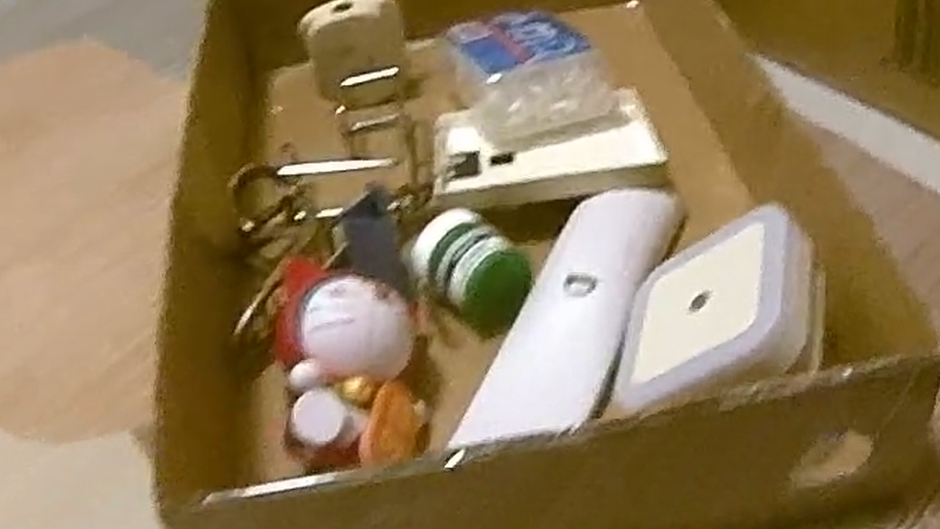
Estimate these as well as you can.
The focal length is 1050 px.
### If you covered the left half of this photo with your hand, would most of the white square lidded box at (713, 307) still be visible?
yes

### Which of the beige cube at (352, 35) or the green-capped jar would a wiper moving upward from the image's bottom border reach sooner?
the green-capped jar

